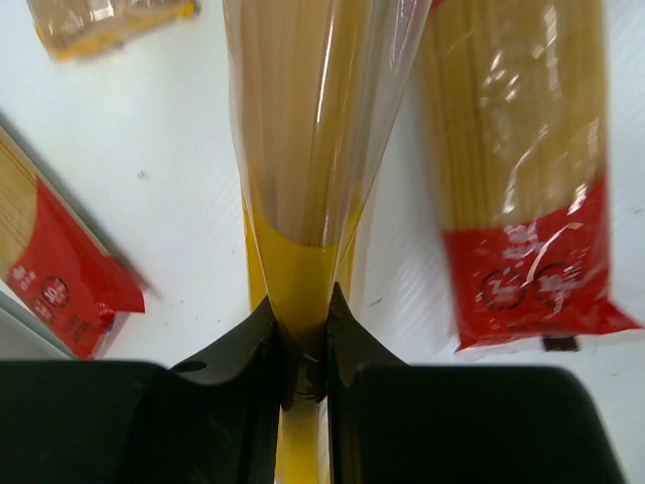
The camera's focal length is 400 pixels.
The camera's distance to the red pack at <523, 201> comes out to 18.6 cm.
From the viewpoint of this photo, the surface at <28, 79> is 25.0 cm away.
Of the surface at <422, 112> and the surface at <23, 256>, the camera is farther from the surface at <23, 256>.
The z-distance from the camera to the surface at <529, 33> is 16.9 cm.
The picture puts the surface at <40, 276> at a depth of 25.1 cm.
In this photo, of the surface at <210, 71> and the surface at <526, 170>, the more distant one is the surface at <210, 71>.
